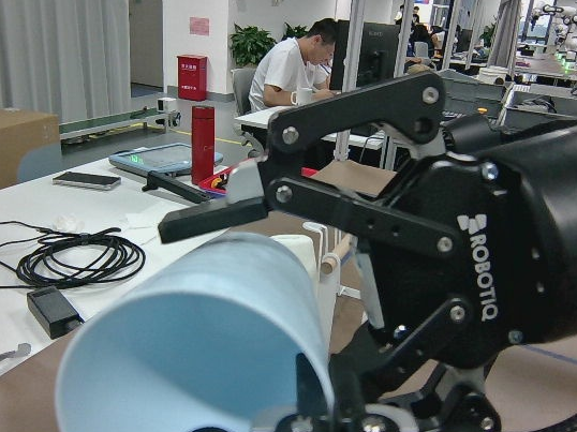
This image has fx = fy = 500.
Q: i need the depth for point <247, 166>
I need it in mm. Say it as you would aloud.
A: one hundred sixty-seven millimetres
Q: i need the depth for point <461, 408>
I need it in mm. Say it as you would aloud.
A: one hundred ninety-two millimetres
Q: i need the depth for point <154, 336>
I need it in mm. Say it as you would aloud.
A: one hundred seventy-nine millimetres
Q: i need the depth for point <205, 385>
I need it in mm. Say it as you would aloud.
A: one hundred eighty-eight millimetres
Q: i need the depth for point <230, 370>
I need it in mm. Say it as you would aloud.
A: one hundred ninety-five millimetres
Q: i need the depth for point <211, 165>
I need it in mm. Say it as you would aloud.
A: one thousand three hundred ninety-five millimetres
